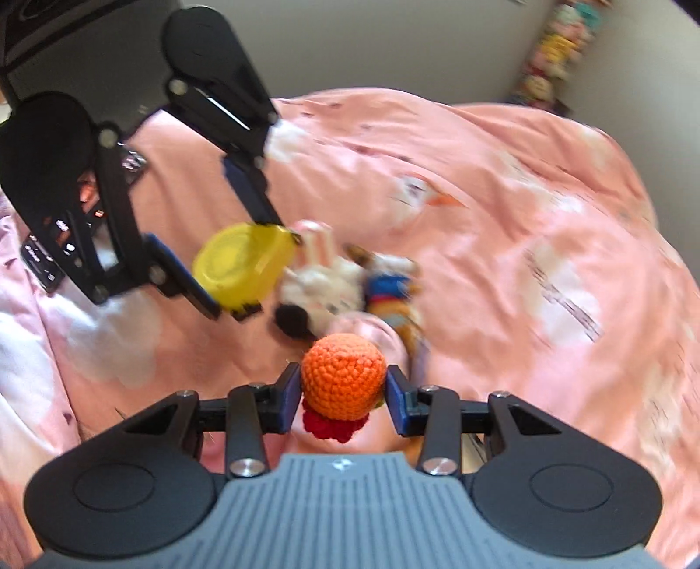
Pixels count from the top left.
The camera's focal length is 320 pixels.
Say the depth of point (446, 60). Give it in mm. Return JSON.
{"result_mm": 1298}

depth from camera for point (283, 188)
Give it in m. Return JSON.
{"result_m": 0.341}

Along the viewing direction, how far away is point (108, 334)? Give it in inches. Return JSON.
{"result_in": 8.8}

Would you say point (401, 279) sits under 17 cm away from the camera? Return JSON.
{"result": false}

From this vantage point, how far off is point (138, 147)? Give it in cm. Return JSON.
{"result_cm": 26.3}

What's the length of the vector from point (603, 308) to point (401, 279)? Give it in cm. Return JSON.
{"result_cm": 33.0}

